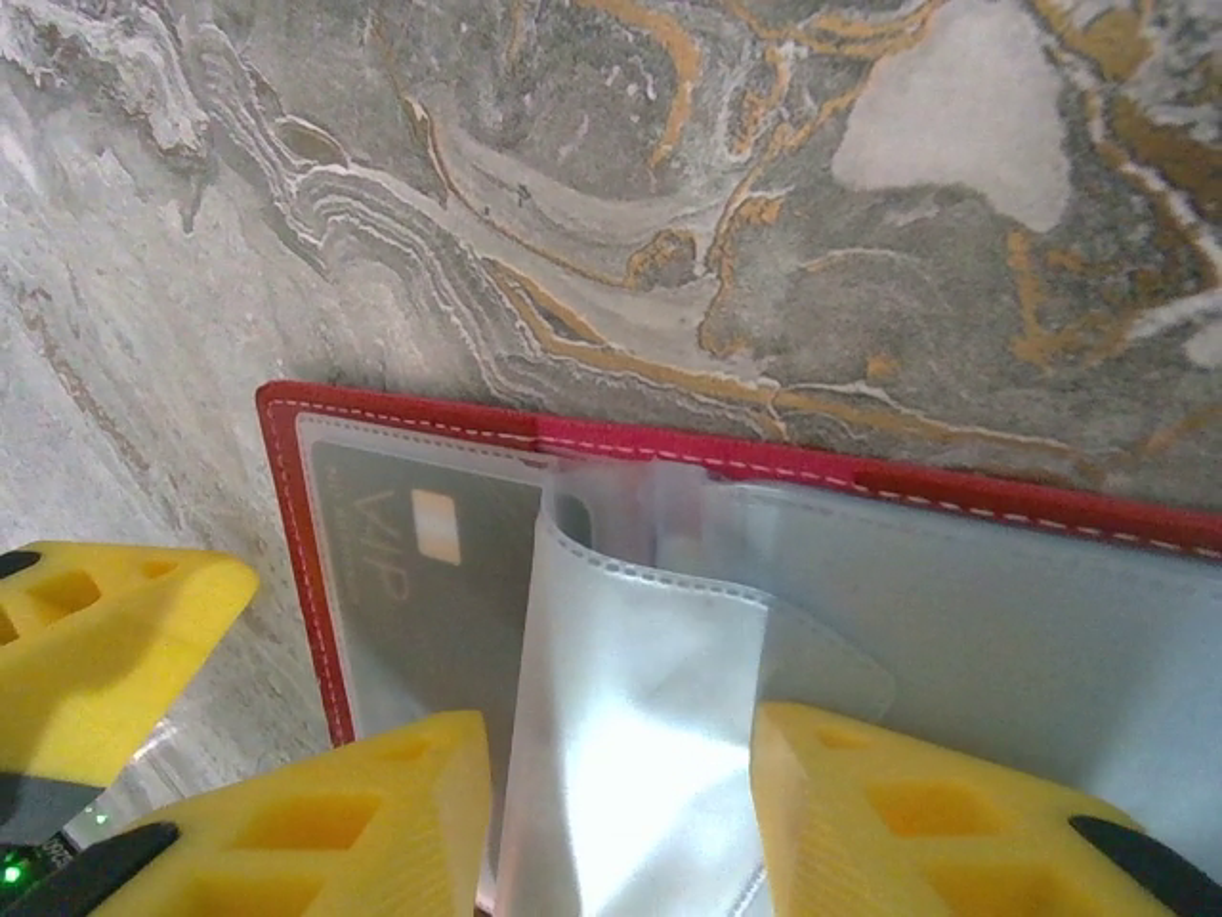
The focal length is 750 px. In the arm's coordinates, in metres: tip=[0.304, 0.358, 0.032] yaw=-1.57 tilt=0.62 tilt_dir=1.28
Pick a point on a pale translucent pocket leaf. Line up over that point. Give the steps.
Pale translucent pocket leaf: pixel (629, 688)
Going straight down, the gripper lands at: (663, 702)
Gap right in the image ≈ -0.005 m
Gap up in the image ≈ 0.001 m
Image right, in the arm's axes = (cos(yaw), sin(yaw)) = (cos(-1.57), sin(-1.57)) = (0.001, -1.000)
Image up, in the arm's axes = (-sin(yaw), cos(yaw)) = (1.000, 0.001)
Move = gap right × image right + gap up × image up = -0.005 × (0.001, -1.000) + 0.001 × (1.000, 0.001) = (0.001, 0.005) m
Goal = tip + move = (0.304, 0.358) + (0.001, 0.005) = (0.305, 0.363) m
Distance to move = √(0.001² + 0.005²) = 0.005 m
Already lined up (within 0.02 m)? 0.005 < 0.02, so yes
